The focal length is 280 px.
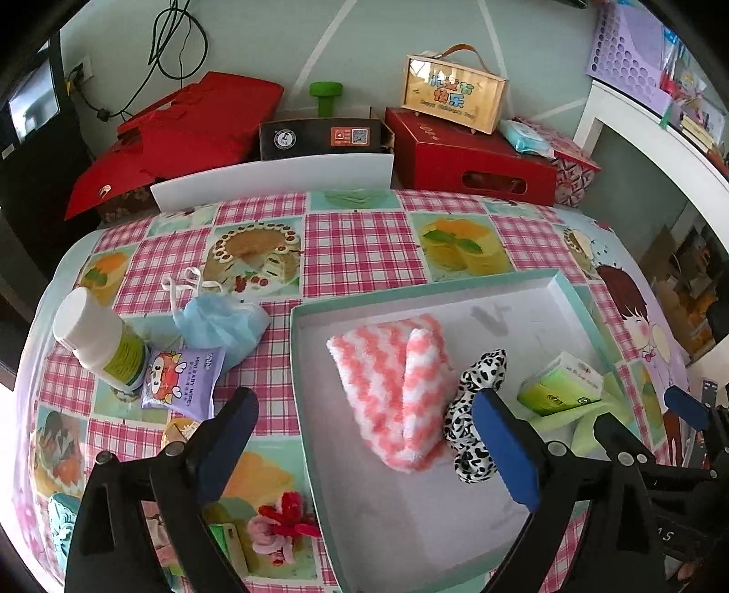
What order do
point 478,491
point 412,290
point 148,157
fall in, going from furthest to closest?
point 148,157
point 412,290
point 478,491

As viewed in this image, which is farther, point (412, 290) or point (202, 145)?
point (202, 145)

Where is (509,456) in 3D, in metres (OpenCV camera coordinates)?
(0.048, 0.047, 0.075)

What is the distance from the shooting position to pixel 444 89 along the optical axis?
40.4 cm

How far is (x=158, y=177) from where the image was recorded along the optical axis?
1.115 feet

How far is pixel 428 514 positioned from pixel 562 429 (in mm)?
141

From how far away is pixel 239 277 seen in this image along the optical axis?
27.0 centimetres

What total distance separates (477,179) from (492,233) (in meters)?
0.180

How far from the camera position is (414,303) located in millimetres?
246

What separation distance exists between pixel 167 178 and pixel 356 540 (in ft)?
1.763

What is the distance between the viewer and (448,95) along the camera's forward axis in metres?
0.412

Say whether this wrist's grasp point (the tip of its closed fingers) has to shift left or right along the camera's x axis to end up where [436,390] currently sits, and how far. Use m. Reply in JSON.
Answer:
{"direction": "right", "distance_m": 0.047}

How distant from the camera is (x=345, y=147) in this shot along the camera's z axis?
0.359 meters

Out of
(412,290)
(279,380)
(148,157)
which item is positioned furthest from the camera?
(148,157)

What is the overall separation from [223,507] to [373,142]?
47.1cm

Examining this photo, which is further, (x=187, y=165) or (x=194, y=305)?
(x=187, y=165)

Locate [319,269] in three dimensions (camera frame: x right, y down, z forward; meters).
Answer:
(-0.044, -0.045, 0.279)

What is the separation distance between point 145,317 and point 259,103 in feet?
1.337

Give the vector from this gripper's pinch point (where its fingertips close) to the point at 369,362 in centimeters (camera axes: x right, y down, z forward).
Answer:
(0.4, -0.3, 5.1)

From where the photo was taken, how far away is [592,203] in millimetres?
736

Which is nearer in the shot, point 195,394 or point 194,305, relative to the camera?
point 195,394

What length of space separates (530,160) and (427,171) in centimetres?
23.4

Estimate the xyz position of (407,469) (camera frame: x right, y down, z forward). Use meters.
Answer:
(0.028, 0.099, 0.158)

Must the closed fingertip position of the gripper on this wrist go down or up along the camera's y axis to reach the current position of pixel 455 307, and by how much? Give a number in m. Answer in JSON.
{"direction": "up", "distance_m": 0.041}

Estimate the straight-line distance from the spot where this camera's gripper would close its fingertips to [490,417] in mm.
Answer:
61

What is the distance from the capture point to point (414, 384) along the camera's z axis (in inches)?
6.63

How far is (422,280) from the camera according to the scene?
27.9cm
